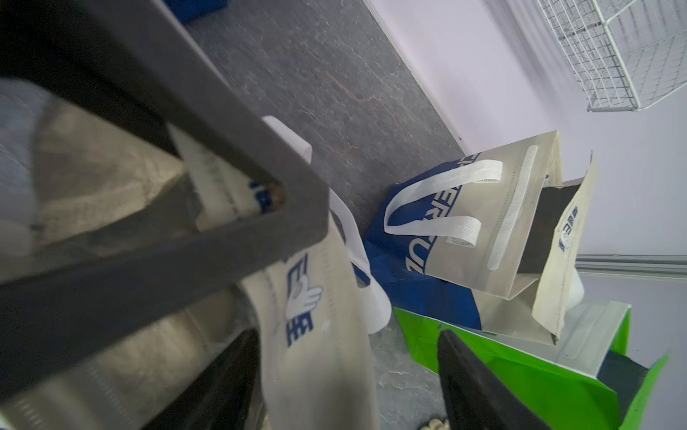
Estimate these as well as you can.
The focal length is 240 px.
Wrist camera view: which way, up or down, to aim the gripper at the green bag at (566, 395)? down
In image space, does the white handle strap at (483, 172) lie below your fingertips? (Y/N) N
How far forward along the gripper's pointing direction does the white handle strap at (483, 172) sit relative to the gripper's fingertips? 0.201 m
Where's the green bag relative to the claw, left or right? right
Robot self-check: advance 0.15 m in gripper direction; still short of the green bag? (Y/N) N
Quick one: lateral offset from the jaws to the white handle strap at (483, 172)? right 0.154 m
